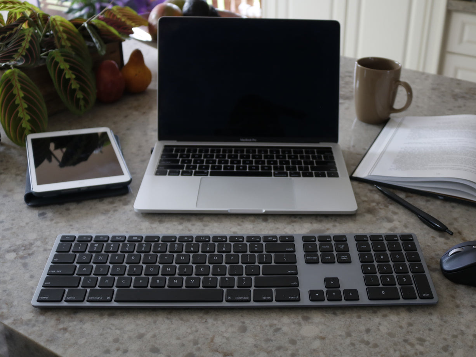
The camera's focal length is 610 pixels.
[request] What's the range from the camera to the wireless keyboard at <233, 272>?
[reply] The depth of the wireless keyboard at <233, 272> is 705 millimeters.
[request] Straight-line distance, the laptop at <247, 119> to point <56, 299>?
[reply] From the laptop at <247, 119> to point <56, 299> it is 391 millimeters.
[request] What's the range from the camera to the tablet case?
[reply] Measured from the camera, the tablet case is 826 millimeters away.
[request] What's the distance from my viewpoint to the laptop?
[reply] Relative to the camera, the laptop sits at a depth of 926 millimeters.
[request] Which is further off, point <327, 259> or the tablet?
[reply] Of point <327, 259> and the tablet, the more remote from the camera is the tablet.
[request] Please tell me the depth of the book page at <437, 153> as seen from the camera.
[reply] Along the camera's viewing axis, the book page at <437, 153> is 904 millimeters out.
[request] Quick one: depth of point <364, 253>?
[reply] Point <364, 253> appears at a camera distance of 732 millimeters.
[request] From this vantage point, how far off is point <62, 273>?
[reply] Point <62, 273> appears at a camera distance of 698 millimeters.
